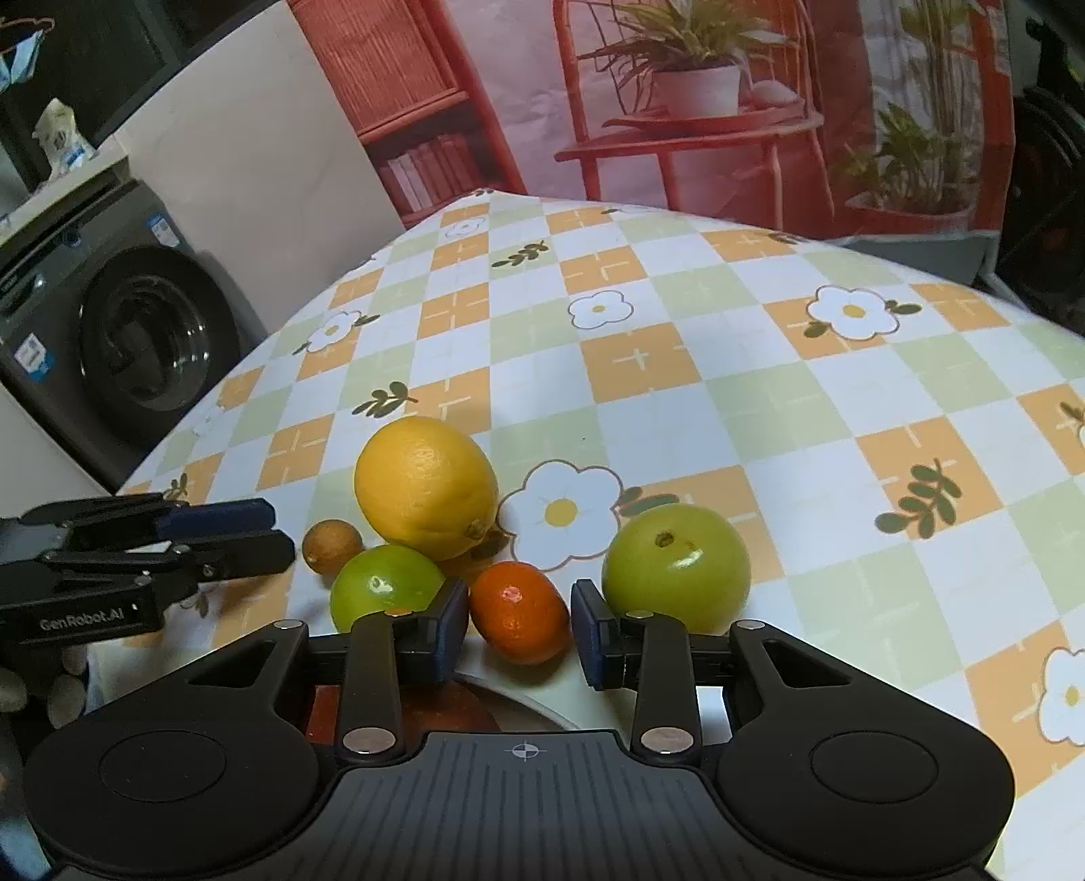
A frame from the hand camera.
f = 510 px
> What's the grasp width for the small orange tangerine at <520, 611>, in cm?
2.5
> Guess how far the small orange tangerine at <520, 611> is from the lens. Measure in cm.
14.0
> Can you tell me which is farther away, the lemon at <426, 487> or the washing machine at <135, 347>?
washing machine
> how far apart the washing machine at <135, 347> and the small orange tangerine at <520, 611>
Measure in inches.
52.8
